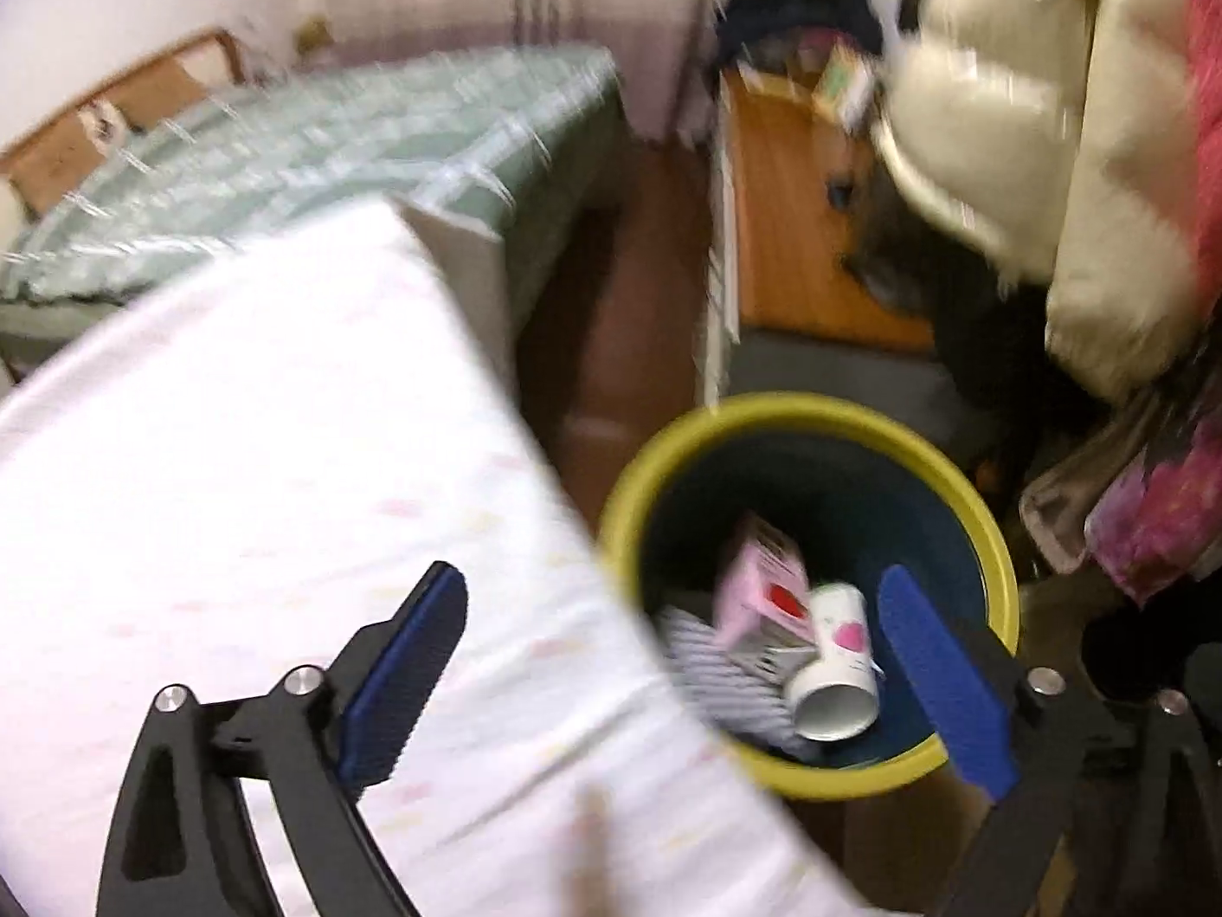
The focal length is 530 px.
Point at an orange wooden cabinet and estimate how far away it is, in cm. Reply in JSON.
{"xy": [794, 237], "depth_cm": 76.2}
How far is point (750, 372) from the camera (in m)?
0.655
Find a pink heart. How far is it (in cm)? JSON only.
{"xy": [849, 636], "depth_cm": 30.1}
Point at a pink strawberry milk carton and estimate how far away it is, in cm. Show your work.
Position in the image: (763, 588)
Edges: (713, 607), (808, 595)
Apparent size = √((808 − 713)² + (607 − 595)²) = 96 px
Actual size ≈ 6.2 cm
Distance from the camera = focal length × actual size / apparent size = 530 × 6.2 / 96 = 34.2 cm
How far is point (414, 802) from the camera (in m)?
0.129
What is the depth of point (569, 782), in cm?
14.4
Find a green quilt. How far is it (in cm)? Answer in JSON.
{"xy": [326, 142], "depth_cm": 102.0}
